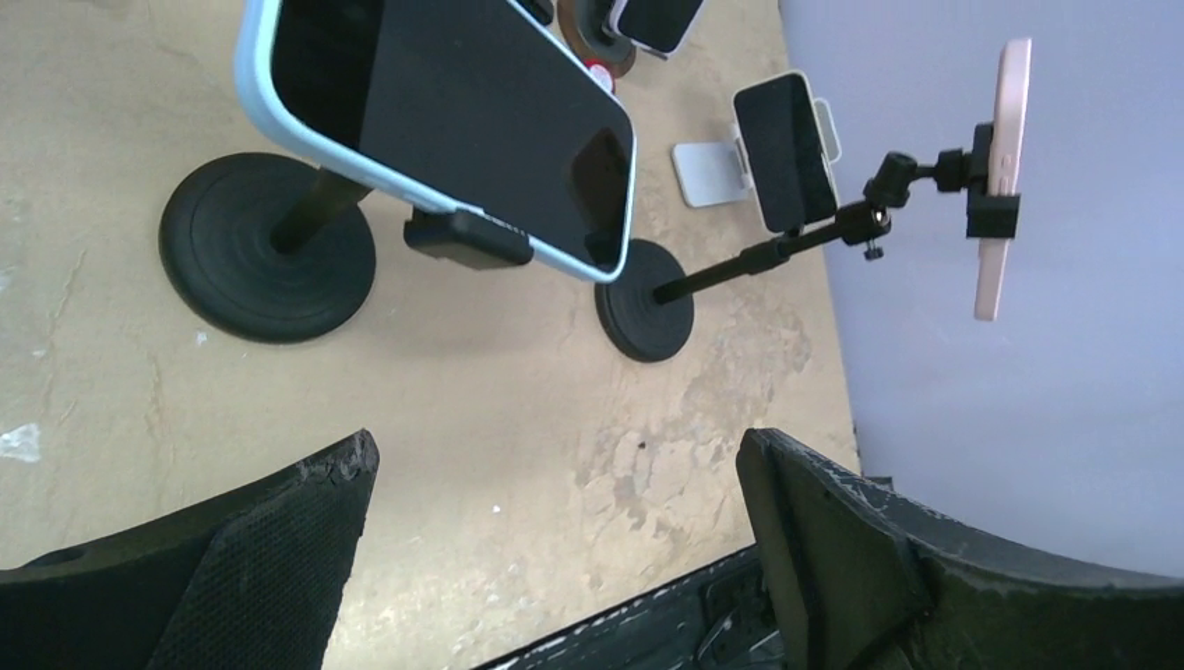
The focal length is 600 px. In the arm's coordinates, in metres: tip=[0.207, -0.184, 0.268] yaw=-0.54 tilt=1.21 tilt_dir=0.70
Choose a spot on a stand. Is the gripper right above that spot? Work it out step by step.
Stand: pixel (264, 231)
Going straight down, the gripper lands at: (289, 470)
Error right in the image ≈ -0.034 m
Error up in the image ≈ 0.131 m
Image right, in the arm's axes = (cos(yaw), sin(yaw)) = (cos(-0.54), sin(-0.54)) = (0.858, -0.514)
Image up, in the arm's axes = (-sin(yaw), cos(yaw)) = (0.514, 0.858)
Move = error right · image right + error up · image up = -0.034 · (0.858, -0.514) + 0.131 · (0.514, 0.858) = (0.038, 0.130) m
New position = tip + move = (0.207, -0.184) + (0.038, 0.130) = (0.245, -0.054) m
Length of the move = √(0.038² + 0.130²) = 0.135 m
Lined up (within 0.02 m)? 0.135 ≥ 0.02, so no
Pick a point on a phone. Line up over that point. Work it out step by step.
Phone: pixel (429, 97)
Going straight down, the gripper lands at: (289, 470)
Error right in the image ≈ -0.036 m, after correcting for the viewing angle (in raw pixels, the point is right of the landing spot)
Error up in the image ≈ 0.090 m
Image right, in the arm's axes = (cos(yaw), sin(yaw)) = (cos(-0.54), sin(-0.54)) = (0.858, -0.514)
Image up, in the arm's axes = (-sin(yaw), cos(yaw)) = (0.514, 0.858)
Move = error right · image right + error up · image up = -0.036 · (0.858, -0.514) + 0.090 · (0.514, 0.858) = (0.015, 0.096) m
New position = tip + move = (0.207, -0.184) + (0.015, 0.096) = (0.222, -0.088) m
Length of the move = √(0.015² + 0.096²) = 0.097 m
Lined up before moving (within 0.02 m)? 0.097 ≥ 0.02, so no
